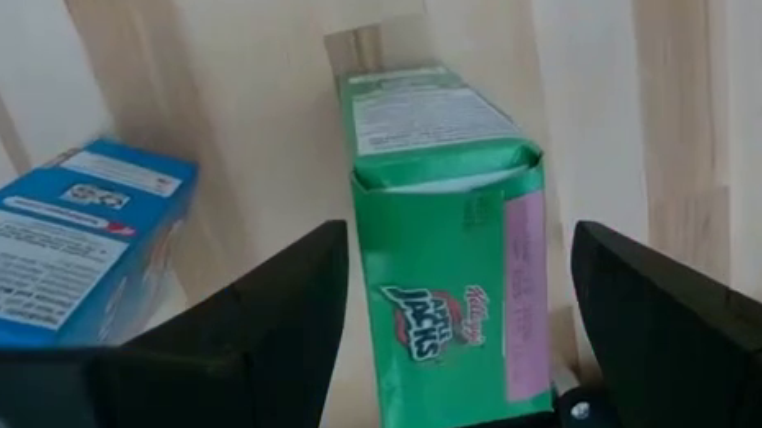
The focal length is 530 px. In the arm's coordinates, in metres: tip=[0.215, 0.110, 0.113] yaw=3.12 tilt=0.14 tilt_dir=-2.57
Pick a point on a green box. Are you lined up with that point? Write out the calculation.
Green box: pixel (446, 177)
Spot straight below the gripper: (464, 245)
Gap right in the picture ~ -0.005 m
Gap up in the picture ~ 0.017 m
Picture right, in the arm's axes = (cos(yaw), sin(yaw)) = (cos(3.12), sin(3.12)) = (-1.000, 0.022)
Picture up, in the arm's axes = (-sin(yaw), cos(yaw)) = (-0.022, -1.000)
Move = gap right * picture right + gap up * picture up = -0.005 * (-1.000, 0.022) + 0.017 * (-0.022, -1.000) = (0.005, -0.017) m
New position = tip + move = (0.215, 0.110) + (0.005, -0.017) = (0.220, 0.093) m
Length of the move = sqrt(0.005**2 + (-0.017)**2) = 0.018 m
Lined up (within 0.02 m)? 0.018 < 0.02, so yes
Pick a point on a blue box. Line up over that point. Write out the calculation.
Blue box: pixel (35, 273)
Spot straight below the gripper: (464, 245)
Gap right in the picture ~ -0.101 m
Gap up in the picture ~ -0.014 m
Picture right, in the arm's axes = (cos(yaw), sin(yaw)) = (cos(3.12), sin(3.12)) = (-1.000, 0.022)
Picture up, in the arm's axes = (-sin(yaw), cos(yaw)) = (-0.022, -1.000)
Move = gap right * picture right + gap up * picture up = -0.101 * (-1.000, 0.022) + (-0.014) * (-0.022, -1.000) = (0.101, 0.012) m
New position = tip + move = (0.215, 0.110) + (0.101, 0.012) = (0.316, 0.122) m
Length of the move = sqrt(0.101**2 + 0.012**2) = 0.102 m
Lined up before moving (within 0.02 m)? 0.102 >= 0.02, so no
